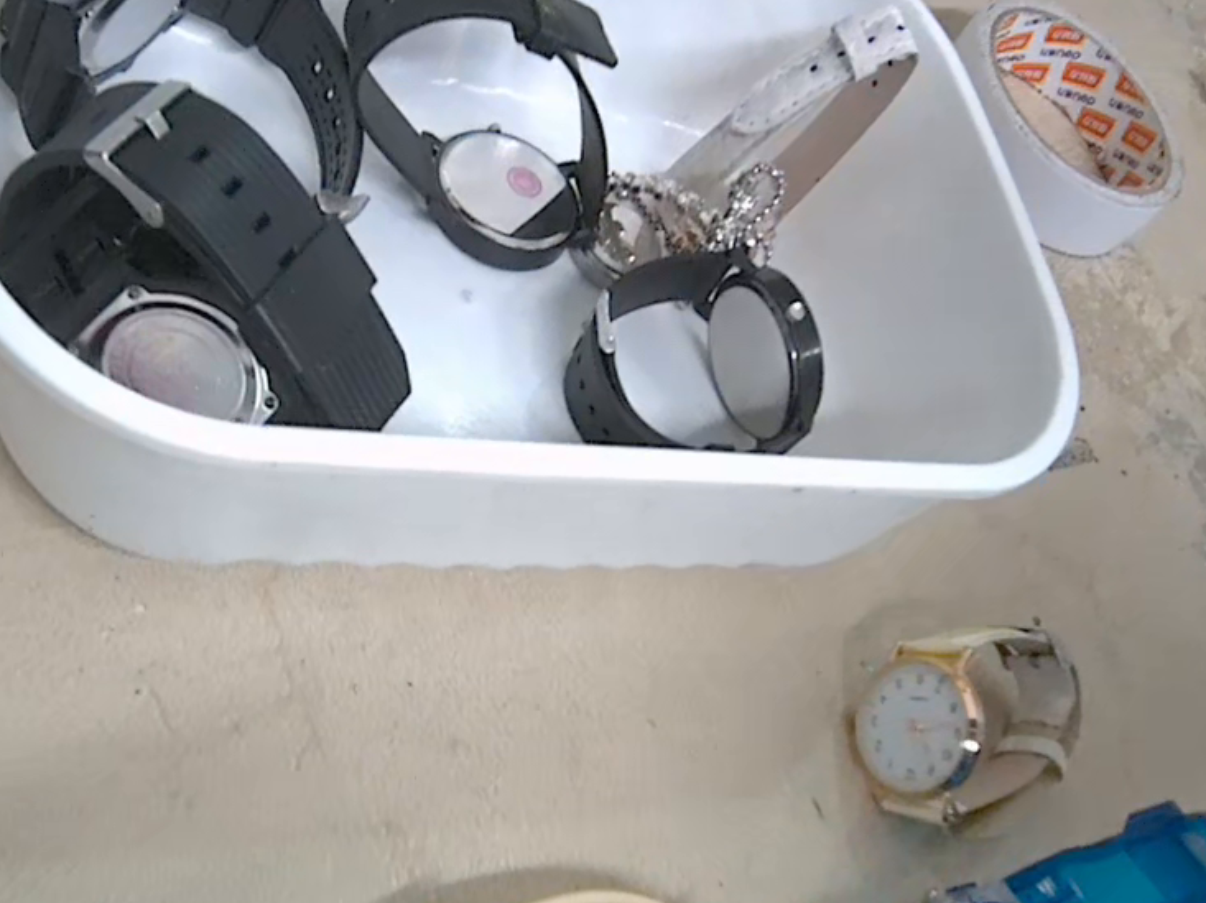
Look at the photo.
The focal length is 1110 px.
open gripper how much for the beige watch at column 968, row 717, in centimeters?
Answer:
roughly 4.2 cm
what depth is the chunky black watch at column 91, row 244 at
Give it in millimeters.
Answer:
About 194 mm.
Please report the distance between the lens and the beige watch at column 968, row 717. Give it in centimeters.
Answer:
Roughly 24.3 cm from the viewpoint.
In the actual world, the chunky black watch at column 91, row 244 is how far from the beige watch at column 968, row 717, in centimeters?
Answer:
It's about 20.1 cm.
